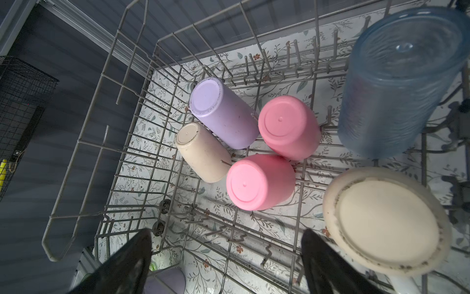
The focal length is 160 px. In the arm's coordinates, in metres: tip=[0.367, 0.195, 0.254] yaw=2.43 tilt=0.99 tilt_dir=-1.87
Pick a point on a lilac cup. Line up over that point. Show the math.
Lilac cup: at (217, 107)
Where the gripper would land: (297, 223)
Offset right in the image ~ -0.051 m
Offset up in the image ~ 0.139 m
Image right, in the arm's axes = (cos(yaw), sin(yaw)) = (cos(2.43), sin(2.43)) = (-0.757, 0.653)
Image up, in the arm's axes = (-sin(yaw), cos(yaw)) = (-0.653, -0.757)
Move = offset right * image right + offset up * image up = -0.051 * (-0.757, 0.653) + 0.139 * (-0.653, -0.757) = (-0.052, -0.139) m
Target = tip + move = (0.367, 0.195) + (-0.052, -0.139) = (0.315, 0.056) m
Length of the move = sqrt((-0.052)**2 + (-0.139)**2) = 0.148 m
Lined up already (within 0.02 m)? 0.148 >= 0.02, so no
